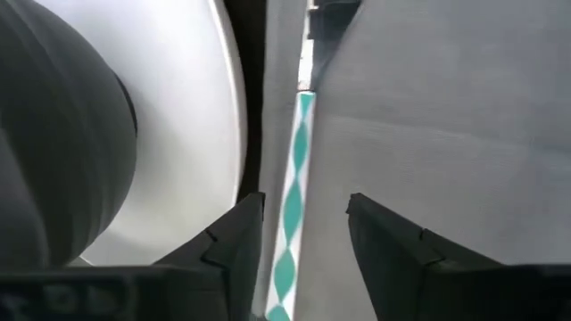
The distance from point (367, 276) to the green-patterned handle at (292, 209) is 5.6 cm.
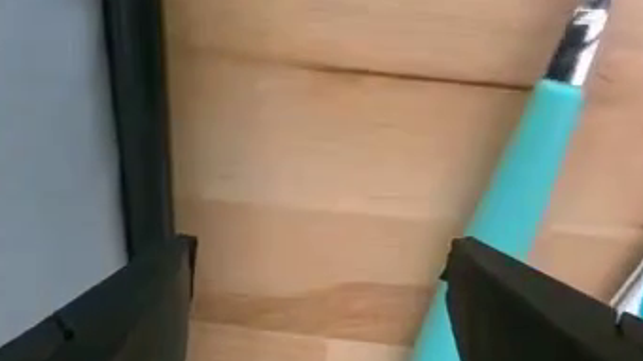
The distance from the teal-handled spoon at (562, 112) to point (212, 76) is 8.5 cm.
